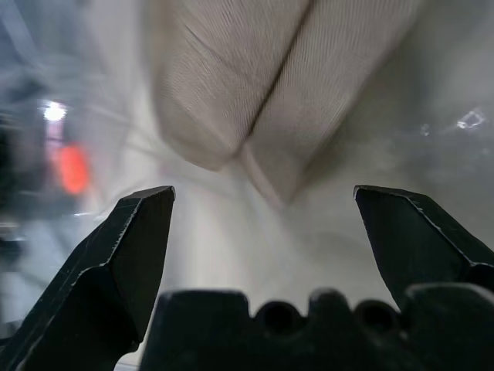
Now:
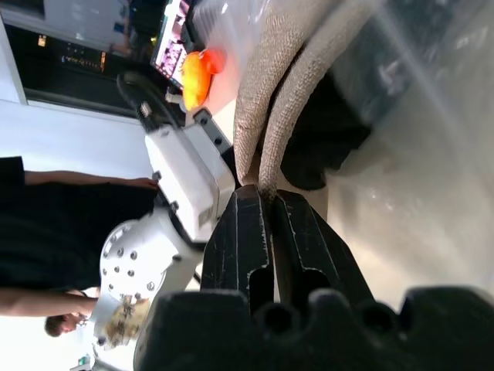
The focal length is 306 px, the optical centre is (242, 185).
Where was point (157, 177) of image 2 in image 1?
out of view
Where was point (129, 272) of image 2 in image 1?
out of view
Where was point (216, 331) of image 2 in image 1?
on the gripper
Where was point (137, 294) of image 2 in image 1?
out of view
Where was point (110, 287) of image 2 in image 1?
out of view
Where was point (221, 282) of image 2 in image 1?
on the gripper
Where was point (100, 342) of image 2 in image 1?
out of view
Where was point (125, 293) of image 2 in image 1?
out of view
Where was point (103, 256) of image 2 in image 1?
out of view
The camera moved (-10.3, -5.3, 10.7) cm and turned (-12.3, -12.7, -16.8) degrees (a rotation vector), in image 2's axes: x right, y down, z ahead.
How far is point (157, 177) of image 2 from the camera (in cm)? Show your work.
In image 1: out of view, so can't triangulate
Estimated depth ≈ 16.9 cm
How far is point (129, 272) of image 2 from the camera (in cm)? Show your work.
In image 1: out of view, so can't triangulate
Estimated depth ≈ 19.5 cm
